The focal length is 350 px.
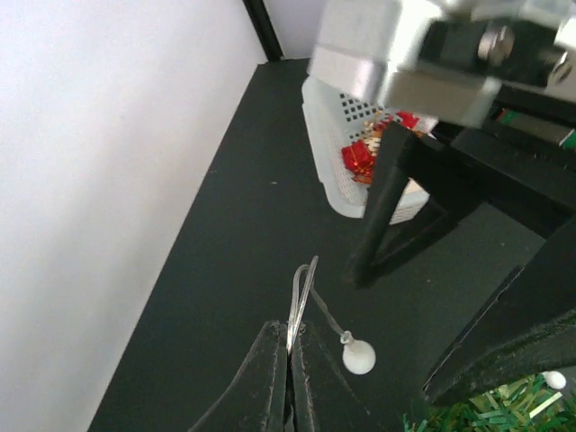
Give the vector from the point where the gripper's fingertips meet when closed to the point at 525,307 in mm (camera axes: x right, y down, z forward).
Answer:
(65, -8, 1)

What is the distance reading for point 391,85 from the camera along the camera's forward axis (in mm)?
80

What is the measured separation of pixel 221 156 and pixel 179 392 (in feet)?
1.280

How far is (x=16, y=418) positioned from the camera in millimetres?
378

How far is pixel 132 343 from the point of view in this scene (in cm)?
50.2

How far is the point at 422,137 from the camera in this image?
0.519ft

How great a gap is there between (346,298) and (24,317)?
361 mm

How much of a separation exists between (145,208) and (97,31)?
23.3cm

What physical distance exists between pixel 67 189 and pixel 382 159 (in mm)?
391

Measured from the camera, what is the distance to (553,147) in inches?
4.06

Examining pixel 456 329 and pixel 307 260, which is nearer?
pixel 456 329

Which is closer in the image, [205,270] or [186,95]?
[205,270]

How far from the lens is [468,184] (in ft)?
0.559

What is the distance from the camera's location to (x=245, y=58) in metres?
0.720

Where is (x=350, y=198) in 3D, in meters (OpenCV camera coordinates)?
(0.078, -0.025, 0.450)

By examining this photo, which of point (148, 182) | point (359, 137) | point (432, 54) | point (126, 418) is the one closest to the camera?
point (432, 54)

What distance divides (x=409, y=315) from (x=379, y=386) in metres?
0.085

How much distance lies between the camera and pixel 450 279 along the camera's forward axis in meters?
0.410

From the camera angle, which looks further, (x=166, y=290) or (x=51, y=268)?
(x=166, y=290)

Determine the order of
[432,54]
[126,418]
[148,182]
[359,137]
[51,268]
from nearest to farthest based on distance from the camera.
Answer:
[432,54]
[51,268]
[126,418]
[148,182]
[359,137]

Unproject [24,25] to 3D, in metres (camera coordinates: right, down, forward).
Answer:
(-0.269, -0.196, 0.356)

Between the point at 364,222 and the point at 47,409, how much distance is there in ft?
1.492

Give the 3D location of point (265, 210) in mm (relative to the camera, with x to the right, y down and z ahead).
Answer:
(-36, -13, 548)

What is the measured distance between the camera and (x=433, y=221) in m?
0.178

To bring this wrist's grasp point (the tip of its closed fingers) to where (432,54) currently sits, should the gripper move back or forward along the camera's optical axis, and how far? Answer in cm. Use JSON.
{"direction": "back", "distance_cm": 2.0}

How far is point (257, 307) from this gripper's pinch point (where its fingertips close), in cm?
38.6

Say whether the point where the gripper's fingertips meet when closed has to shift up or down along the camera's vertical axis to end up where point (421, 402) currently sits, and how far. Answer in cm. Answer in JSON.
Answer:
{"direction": "down", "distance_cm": 15.5}
